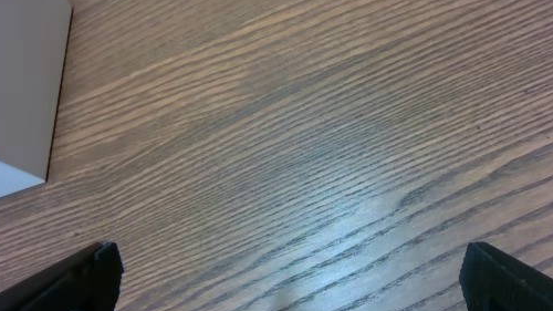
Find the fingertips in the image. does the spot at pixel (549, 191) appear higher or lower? In the image, the spot at pixel (549, 191) appears higher than the fingertips.
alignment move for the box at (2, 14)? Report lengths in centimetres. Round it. 20 centimetres left and 4 centimetres up, then it's aligned.
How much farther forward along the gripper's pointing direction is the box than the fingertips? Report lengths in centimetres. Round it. About 19 centimetres.
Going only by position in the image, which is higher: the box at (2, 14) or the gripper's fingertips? The box at (2, 14) is higher in the image.
